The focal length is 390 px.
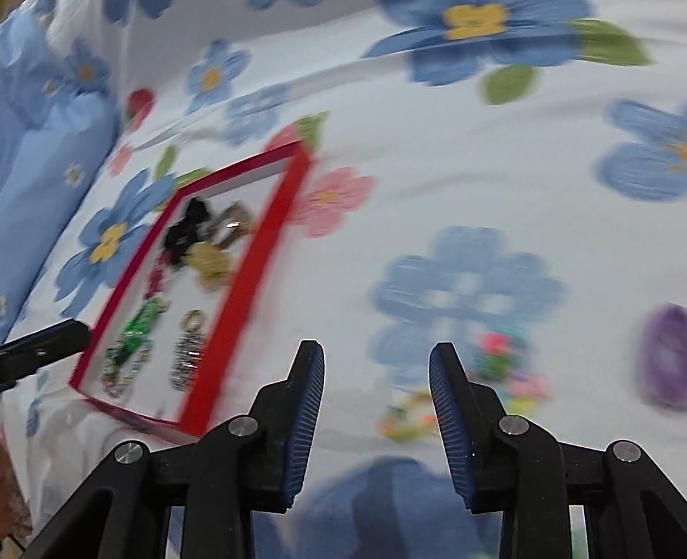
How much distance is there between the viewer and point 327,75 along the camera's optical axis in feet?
1.405

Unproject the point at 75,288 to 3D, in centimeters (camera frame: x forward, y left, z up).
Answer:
(49.4, 40.8, -2.2)

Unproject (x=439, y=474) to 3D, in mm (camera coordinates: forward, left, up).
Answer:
(151, -40, -85)

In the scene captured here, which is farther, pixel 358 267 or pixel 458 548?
pixel 358 267

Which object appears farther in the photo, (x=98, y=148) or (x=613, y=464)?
(x=98, y=148)

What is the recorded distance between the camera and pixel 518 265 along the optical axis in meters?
0.206

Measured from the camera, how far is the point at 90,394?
31.9 cm

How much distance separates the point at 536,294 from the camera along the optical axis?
0.191 metres

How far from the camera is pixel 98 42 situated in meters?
0.581

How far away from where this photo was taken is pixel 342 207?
30.9 centimetres

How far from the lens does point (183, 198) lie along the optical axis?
0.471m

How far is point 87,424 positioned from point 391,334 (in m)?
0.258

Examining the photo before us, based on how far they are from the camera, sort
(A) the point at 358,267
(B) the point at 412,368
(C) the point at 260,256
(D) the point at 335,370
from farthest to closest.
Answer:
(C) the point at 260,256
(A) the point at 358,267
(D) the point at 335,370
(B) the point at 412,368

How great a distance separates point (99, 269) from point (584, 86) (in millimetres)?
625

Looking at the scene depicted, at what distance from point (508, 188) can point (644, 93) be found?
0.544 ft

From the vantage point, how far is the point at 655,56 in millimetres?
238

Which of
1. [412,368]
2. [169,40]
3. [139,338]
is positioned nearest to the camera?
[412,368]

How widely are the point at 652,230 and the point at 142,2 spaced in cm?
77.0

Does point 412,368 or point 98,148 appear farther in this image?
point 98,148

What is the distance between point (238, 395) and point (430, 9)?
18.71 inches

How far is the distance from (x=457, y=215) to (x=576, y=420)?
151 mm

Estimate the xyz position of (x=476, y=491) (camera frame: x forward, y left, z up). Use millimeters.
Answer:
(66, -25, -42)

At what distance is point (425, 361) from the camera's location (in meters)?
0.203
